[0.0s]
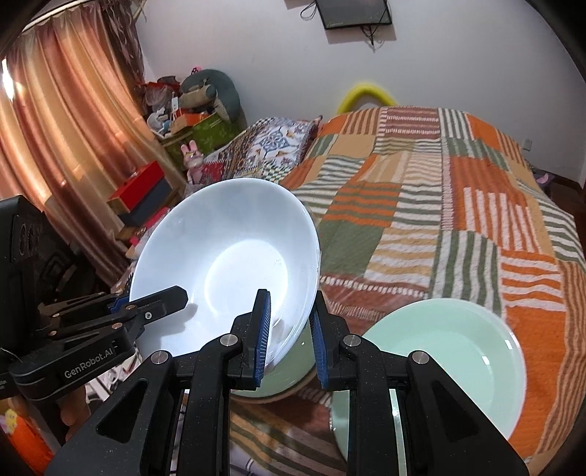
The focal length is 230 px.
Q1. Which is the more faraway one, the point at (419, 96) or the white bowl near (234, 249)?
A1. The point at (419, 96).

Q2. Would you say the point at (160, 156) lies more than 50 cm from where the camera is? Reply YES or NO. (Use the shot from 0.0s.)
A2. YES.

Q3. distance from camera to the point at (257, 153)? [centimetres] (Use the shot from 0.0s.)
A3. 70.3 cm.

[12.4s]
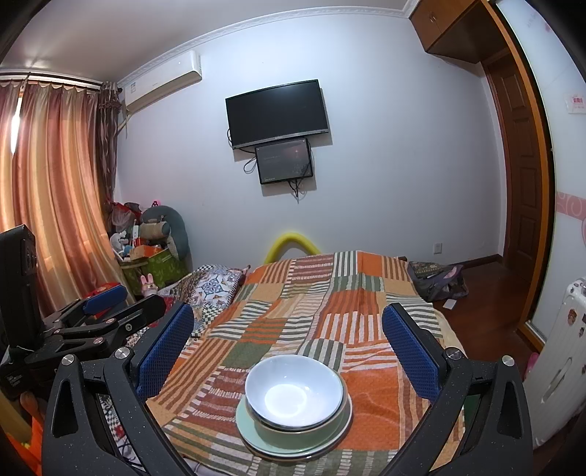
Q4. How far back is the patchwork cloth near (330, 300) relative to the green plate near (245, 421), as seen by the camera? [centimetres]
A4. 41.4 cm.

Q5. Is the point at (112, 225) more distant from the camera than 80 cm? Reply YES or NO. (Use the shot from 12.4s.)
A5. YES.

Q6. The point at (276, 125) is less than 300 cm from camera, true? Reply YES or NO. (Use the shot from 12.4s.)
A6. YES.

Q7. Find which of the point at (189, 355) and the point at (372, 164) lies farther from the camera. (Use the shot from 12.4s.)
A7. The point at (372, 164).

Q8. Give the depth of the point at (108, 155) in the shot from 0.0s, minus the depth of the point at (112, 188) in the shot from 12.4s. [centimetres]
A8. -60.6 cm.

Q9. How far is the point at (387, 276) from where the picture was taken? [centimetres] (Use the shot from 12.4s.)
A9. 81.4 cm.

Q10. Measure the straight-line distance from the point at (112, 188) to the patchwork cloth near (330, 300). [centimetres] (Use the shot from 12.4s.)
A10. 221.1 cm.

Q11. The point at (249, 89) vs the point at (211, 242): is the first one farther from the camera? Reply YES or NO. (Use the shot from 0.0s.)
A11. YES.

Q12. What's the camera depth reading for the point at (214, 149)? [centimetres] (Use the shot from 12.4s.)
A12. 162.0 cm.

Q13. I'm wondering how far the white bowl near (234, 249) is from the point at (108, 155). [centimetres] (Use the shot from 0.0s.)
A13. 158.1 cm.

